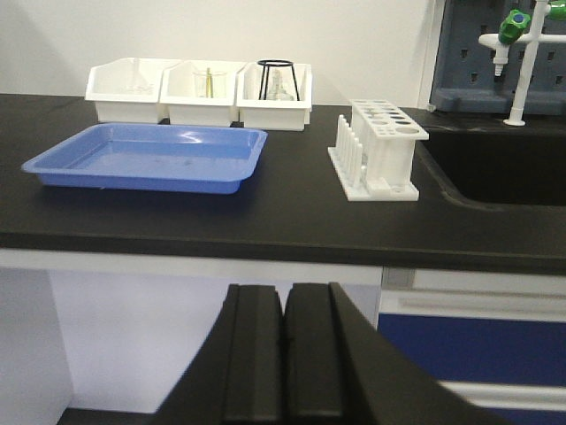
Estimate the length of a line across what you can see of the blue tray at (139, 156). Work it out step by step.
Actual span ≈ 33.6 cm
Endpoints: (43, 152), (256, 162)
Span in pixels = √((256 − 43)² + (162 − 152)²) = 213 px
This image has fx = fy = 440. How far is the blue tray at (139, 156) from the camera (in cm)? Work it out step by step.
Depth = focal length × actual span / span in pixels = 440 × 33.6 / 213 = 69.4 cm
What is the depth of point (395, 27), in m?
1.11
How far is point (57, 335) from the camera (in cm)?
106.4
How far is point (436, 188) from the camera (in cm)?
66.6
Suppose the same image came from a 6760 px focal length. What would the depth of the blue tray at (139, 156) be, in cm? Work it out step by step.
Depth = focal length × actual span / span in pixels = 6760 × 33.6 / 213 = 1066.4 cm
